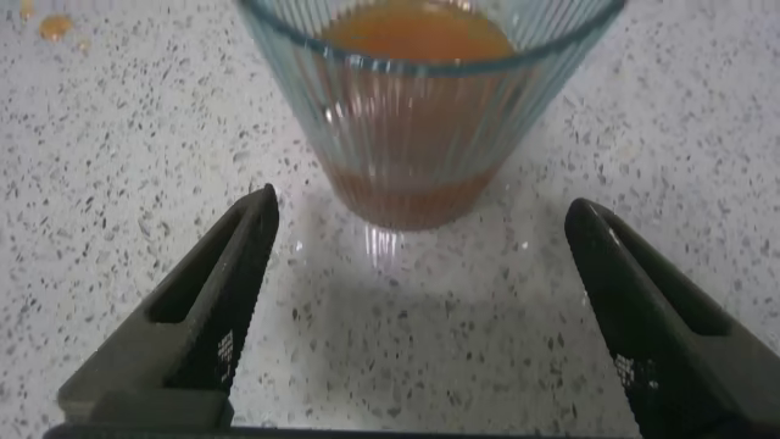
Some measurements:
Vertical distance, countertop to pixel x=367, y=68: 10.5 centimeters
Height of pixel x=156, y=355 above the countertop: 8.4 centimeters
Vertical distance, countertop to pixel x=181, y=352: 8.3 centimeters
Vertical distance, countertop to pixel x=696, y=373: 8.2 centimeters
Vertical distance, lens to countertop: 15.7 centimeters
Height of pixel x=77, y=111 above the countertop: 0.0 centimeters
